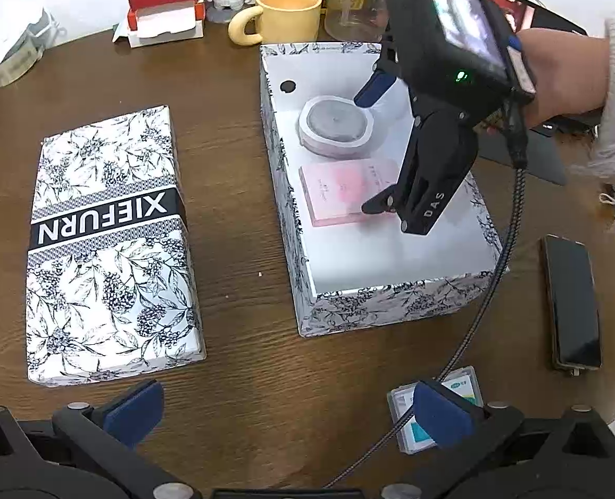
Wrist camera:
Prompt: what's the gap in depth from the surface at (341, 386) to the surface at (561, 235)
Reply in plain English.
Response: Along the optical axis, the surface at (561, 235) is offset behind the surface at (341, 386) by 4.4 in.

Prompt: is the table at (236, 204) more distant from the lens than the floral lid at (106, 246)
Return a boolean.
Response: True

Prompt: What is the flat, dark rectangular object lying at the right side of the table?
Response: It appears to be a smartphone.

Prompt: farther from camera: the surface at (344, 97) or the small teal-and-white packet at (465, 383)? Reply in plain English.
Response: Of the surface at (344, 97) and the small teal-and-white packet at (465, 383), the more distant from the viewpoint is the surface at (344, 97).

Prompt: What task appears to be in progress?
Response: Small items appear to be being placed into or taken out of an open box with a hand-held gripper.

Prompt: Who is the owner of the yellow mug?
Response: The owner of the yellow mug cannot be determined from the photo.

